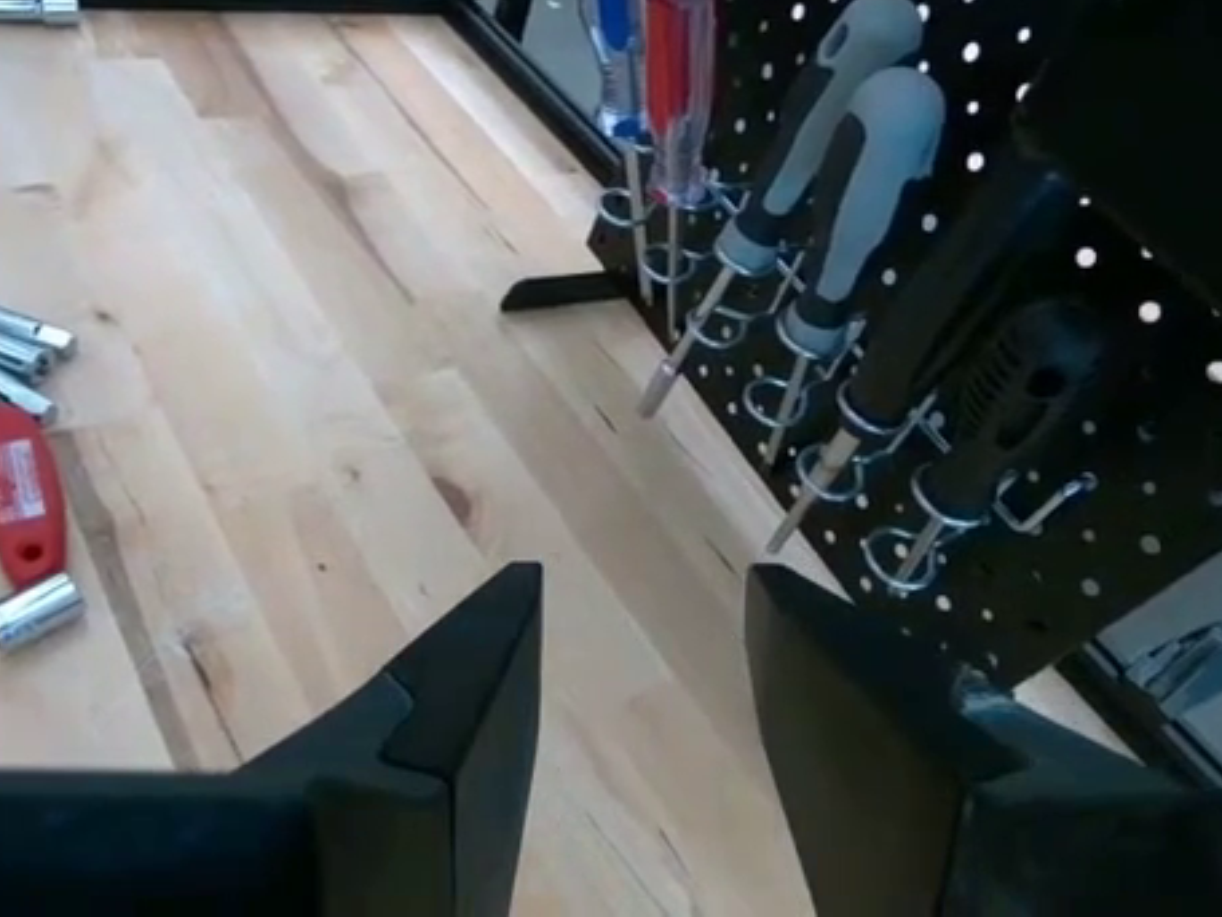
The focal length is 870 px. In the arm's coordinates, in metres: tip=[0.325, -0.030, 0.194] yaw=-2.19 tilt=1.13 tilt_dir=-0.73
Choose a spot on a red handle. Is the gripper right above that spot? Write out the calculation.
Red handle: at (14, 492)
Going straight down, the gripper lands: below the image
Error right in the image ≈ -0.165 m
Error up in the image ≈ 0.128 m
Image right, in the arm's axes = (cos(yaw), sin(yaw)) = (cos(-2.19), sin(-2.19)) = (-0.580, -0.814)
Image up, in the arm's axes = (-sin(yaw), cos(yaw)) = (0.814, -0.580)
Move = error right × image right + error up × image up = -0.165 × (-0.580, -0.814) + 0.128 × (0.814, -0.580) = (0.200, 0.060) m
Target = tip + move = (0.325, -0.030) + (0.200, 0.060) = (0.525, 0.030) m
Distance to move = √(0.200² + 0.060²) = 0.209 m
Lined up (within 0.02 m)? 0.209 ≥ 0.02, so no
